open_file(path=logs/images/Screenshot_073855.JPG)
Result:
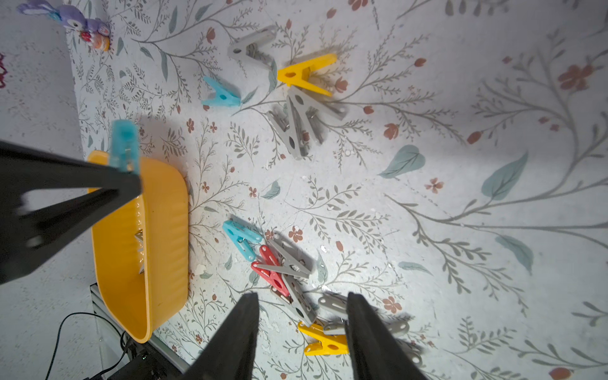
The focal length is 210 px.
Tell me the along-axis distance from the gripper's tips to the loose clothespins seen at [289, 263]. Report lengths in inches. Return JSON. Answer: {"answer_in": 3.9}
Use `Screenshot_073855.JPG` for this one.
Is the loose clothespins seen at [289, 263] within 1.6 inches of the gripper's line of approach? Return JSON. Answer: {"answer": false}
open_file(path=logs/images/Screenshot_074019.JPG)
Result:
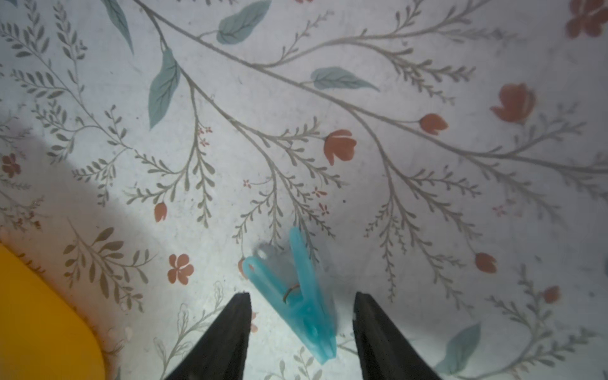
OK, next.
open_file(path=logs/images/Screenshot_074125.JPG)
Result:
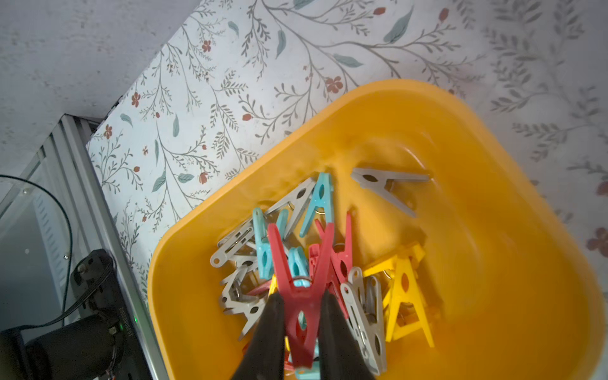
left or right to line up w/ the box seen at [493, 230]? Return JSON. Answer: {"answer": "right"}
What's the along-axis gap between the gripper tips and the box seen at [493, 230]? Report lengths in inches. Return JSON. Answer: {"answer_in": 2.1}
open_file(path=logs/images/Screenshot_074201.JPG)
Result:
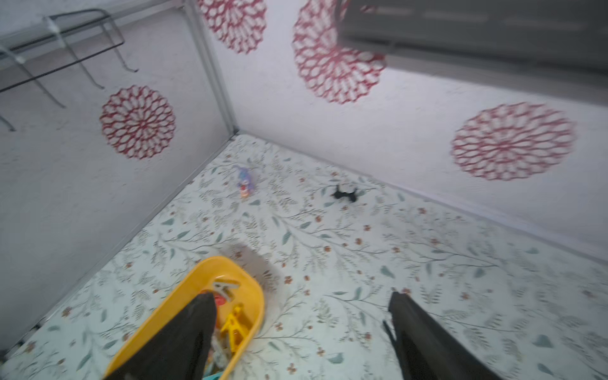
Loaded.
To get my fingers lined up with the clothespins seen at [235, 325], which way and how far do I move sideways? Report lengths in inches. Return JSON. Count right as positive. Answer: {"right_in": -4.8}
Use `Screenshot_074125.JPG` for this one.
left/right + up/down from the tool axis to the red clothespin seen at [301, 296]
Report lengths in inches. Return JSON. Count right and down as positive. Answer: {"right_in": 0.0, "down_in": -0.4}
